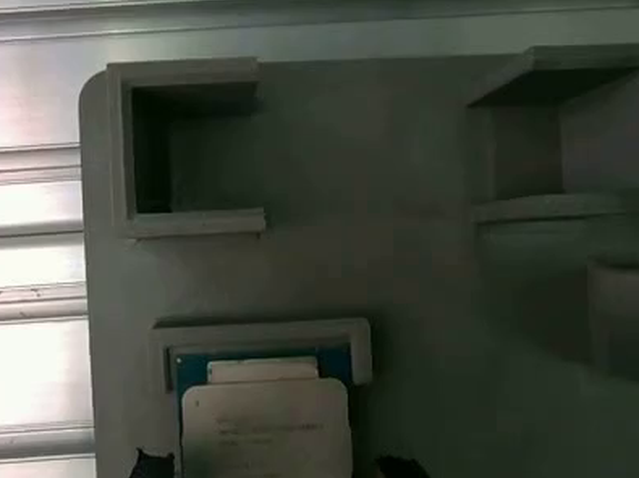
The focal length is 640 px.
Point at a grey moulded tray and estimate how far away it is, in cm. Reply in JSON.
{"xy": [573, 136], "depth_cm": 17.4}
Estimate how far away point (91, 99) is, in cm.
17.8
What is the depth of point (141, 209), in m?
0.14
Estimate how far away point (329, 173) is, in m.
0.18
